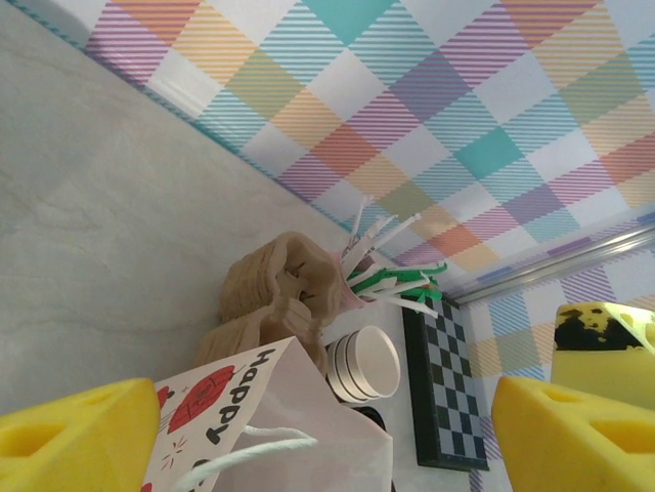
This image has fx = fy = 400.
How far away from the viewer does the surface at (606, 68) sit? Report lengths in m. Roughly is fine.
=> 0.55
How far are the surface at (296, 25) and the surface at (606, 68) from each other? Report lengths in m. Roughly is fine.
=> 0.43
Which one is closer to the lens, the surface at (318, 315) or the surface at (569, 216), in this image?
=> surface at (318, 315)
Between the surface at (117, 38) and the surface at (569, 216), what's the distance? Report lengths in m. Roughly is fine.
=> 0.86
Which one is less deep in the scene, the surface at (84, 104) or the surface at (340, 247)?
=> surface at (84, 104)
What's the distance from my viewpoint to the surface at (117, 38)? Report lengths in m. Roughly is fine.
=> 0.55
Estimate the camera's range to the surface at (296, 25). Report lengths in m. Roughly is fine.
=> 0.53
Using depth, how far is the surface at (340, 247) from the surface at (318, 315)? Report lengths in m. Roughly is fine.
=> 0.33
